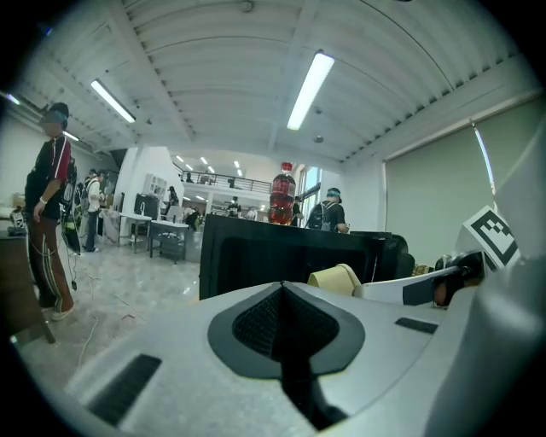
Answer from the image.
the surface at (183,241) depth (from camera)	229 cm.
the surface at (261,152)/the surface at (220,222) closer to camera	The surface at (220,222).
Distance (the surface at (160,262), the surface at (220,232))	268 cm.
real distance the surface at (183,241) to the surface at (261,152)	247 cm.
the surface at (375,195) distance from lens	193 cm.
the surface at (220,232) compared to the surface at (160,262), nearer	The surface at (220,232).
